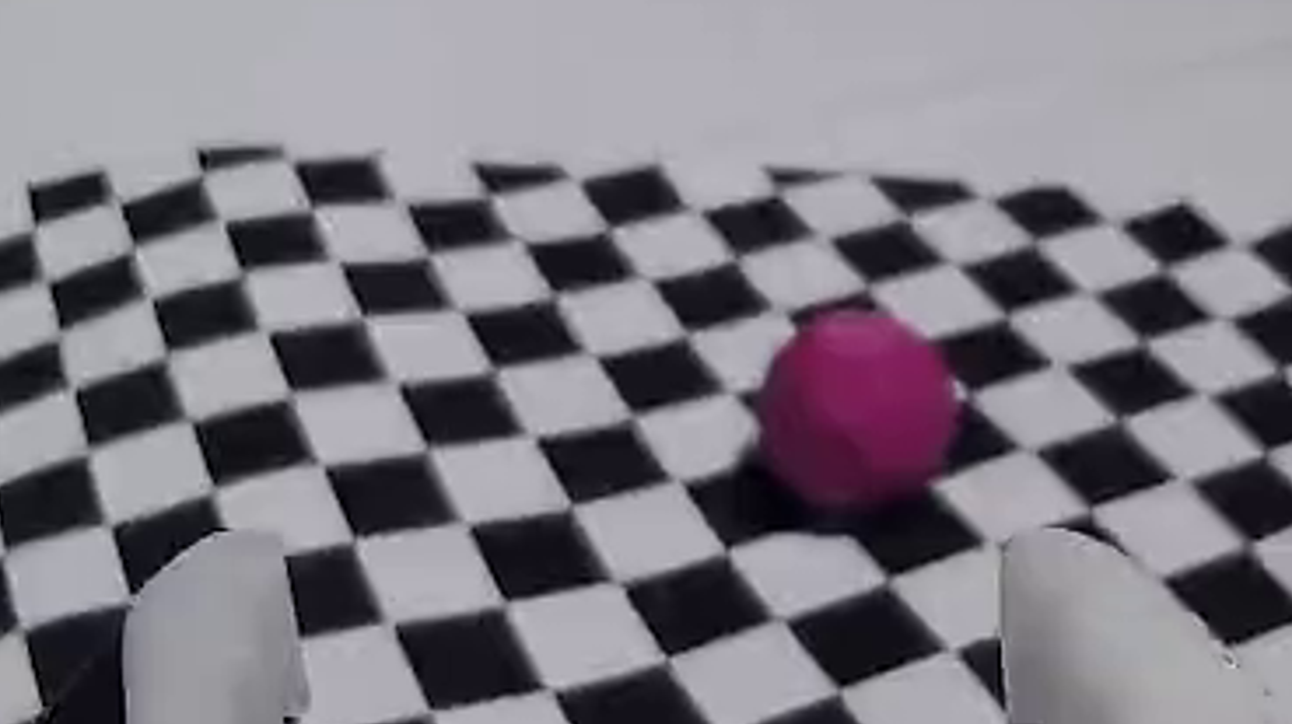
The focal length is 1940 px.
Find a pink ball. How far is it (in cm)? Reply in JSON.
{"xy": [856, 407], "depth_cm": 31.4}
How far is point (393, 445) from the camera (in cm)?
33.3
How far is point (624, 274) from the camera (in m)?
0.391
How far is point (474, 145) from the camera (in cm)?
42.8
